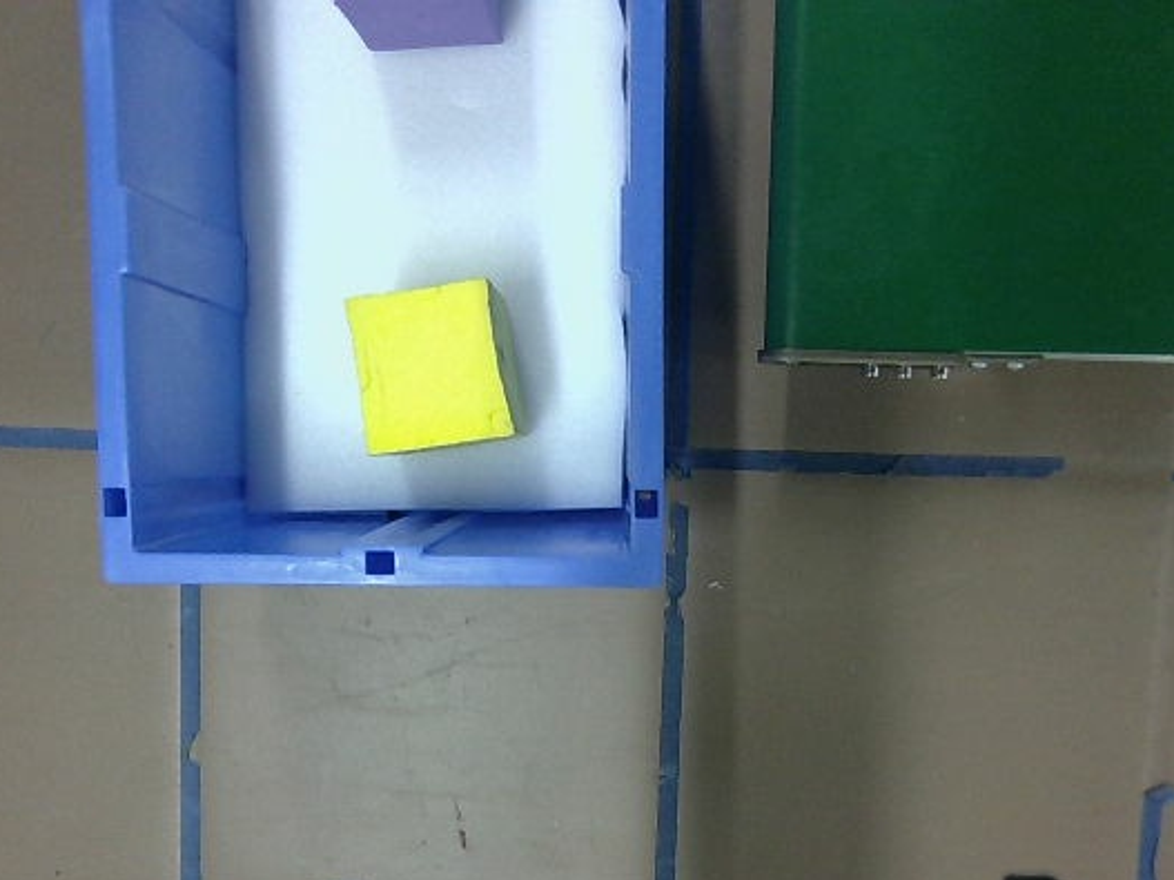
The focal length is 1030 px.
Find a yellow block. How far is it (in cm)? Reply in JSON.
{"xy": [435, 362], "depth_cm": 41.4}
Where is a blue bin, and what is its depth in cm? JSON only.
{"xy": [161, 90], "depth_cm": 39.6}
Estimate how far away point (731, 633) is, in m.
0.507
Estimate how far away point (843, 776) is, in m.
0.512
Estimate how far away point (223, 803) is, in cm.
52.6
